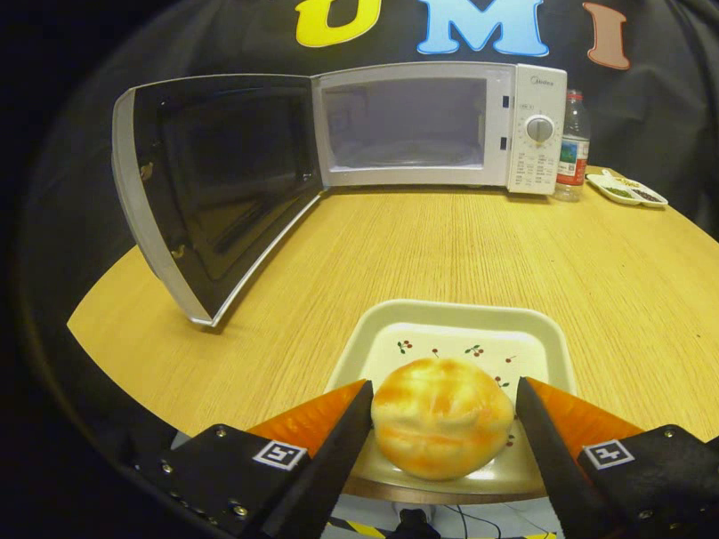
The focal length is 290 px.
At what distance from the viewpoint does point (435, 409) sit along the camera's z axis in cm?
10.6

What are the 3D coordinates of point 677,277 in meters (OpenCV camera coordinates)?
(0.340, 0.011, 0.174)

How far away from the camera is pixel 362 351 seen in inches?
7.72

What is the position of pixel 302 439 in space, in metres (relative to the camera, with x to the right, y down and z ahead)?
(-0.027, 0.072, 0.092)

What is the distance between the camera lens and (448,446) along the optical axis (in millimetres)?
97

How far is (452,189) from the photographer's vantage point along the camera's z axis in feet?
1.44

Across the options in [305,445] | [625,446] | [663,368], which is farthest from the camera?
[663,368]

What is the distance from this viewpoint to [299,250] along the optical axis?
1.143ft

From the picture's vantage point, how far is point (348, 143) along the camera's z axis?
17.35 inches

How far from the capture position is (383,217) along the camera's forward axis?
0.39 metres

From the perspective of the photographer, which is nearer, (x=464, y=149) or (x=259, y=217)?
(x=259, y=217)

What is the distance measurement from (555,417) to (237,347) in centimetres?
23.7

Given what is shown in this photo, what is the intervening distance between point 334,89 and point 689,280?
1.851 feet

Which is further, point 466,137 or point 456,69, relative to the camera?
point 466,137

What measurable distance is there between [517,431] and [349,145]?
47.8 centimetres

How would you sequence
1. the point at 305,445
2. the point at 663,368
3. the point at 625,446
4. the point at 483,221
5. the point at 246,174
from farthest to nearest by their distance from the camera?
the point at 483,221, the point at 246,174, the point at 663,368, the point at 305,445, the point at 625,446

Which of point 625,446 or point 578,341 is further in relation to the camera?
point 578,341

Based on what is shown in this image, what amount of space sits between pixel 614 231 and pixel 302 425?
0.42m

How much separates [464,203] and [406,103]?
0.20 m

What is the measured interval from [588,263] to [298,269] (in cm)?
31.0

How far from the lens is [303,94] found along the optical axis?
344mm

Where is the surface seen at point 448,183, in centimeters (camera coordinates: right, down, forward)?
(13.5, -15.8, 42.8)

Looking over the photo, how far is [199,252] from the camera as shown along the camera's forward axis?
218 mm
